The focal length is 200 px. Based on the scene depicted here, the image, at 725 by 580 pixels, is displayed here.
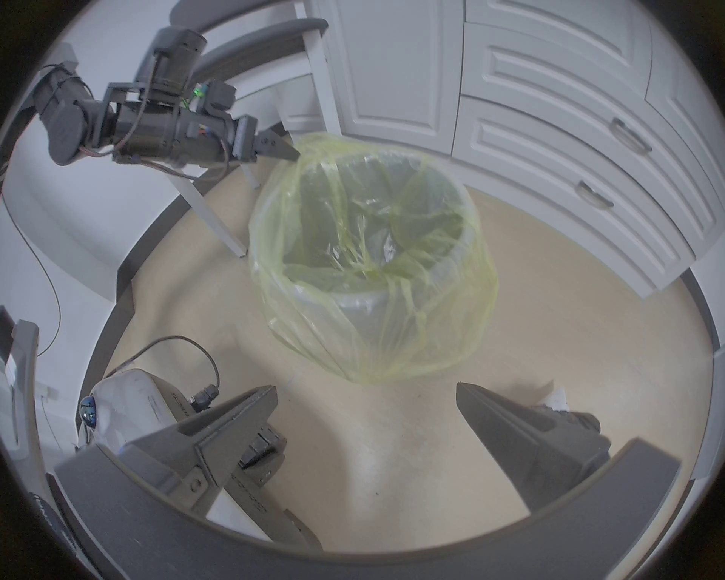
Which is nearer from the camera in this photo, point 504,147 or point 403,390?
point 403,390

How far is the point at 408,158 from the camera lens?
8.38 inches

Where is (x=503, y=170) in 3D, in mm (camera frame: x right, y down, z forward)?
(379, -323, 406)

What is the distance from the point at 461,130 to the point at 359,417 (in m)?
0.699

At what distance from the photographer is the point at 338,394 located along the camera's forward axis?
1.058 ft

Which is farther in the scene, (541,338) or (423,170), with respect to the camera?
(541,338)

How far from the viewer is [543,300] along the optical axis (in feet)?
1.111

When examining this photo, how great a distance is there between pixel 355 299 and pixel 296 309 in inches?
1.92

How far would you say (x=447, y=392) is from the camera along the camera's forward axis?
0.300 metres

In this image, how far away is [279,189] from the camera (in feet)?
0.681

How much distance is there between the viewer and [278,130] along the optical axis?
2.915ft

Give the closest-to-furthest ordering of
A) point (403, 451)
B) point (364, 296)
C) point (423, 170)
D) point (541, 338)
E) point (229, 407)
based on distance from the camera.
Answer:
point (229, 407) → point (364, 296) → point (423, 170) → point (403, 451) → point (541, 338)

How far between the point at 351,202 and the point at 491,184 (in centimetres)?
47.5

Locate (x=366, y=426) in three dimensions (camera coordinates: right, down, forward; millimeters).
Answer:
(8, 230, 291)

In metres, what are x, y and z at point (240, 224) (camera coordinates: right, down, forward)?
(-0.417, -0.226, 0.585)

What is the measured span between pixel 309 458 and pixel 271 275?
1.086 feet

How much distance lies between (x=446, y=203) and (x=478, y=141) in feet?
1.360

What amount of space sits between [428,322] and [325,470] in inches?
12.86

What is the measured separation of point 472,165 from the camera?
46.0cm

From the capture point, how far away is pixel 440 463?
24.5 cm

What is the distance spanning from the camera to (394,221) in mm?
281

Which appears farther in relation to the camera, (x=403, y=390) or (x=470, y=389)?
(x=403, y=390)

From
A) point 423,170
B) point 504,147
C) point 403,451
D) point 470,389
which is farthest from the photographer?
point 504,147
